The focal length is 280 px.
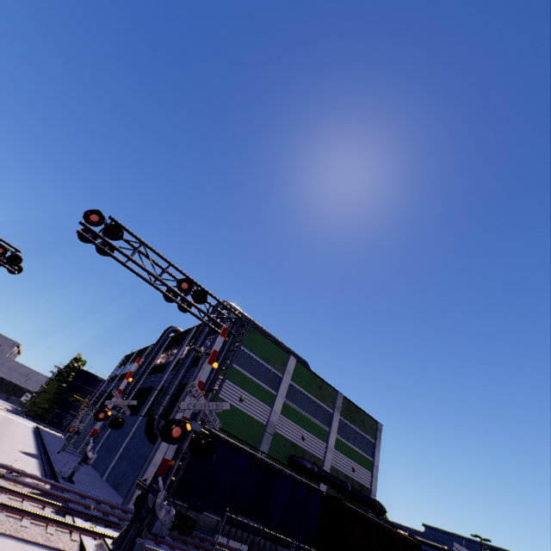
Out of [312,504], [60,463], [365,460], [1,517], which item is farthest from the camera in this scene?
[365,460]

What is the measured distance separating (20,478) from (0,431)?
59.4 feet

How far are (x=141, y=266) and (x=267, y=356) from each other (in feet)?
60.4

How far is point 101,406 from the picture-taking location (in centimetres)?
4091

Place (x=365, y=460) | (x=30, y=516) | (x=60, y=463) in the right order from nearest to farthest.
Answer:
(x=30, y=516) < (x=60, y=463) < (x=365, y=460)

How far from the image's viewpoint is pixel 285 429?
1009 inches

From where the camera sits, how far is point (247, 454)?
17.2 meters

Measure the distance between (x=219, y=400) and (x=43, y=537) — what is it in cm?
1478

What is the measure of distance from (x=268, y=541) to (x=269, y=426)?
8388mm

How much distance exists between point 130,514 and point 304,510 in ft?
35.5

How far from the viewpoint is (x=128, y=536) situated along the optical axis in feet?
27.8

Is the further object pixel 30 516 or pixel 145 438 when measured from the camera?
pixel 145 438

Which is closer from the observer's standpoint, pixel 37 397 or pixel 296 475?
pixel 296 475

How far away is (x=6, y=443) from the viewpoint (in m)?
20.5

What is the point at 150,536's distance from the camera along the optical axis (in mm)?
11891

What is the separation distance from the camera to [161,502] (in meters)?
8.12

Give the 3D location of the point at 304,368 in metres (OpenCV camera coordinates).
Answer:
(3.09, 10.00, 29.48)

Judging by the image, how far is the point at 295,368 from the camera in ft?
94.4

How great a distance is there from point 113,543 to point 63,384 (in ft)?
225

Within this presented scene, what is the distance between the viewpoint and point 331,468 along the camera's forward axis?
2764 cm

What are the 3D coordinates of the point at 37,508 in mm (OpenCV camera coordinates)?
(-8566, 8380, 9914)

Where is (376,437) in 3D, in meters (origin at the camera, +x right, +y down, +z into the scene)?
(12.17, 19.53, 33.16)

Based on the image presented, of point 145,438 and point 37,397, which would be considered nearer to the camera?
point 145,438
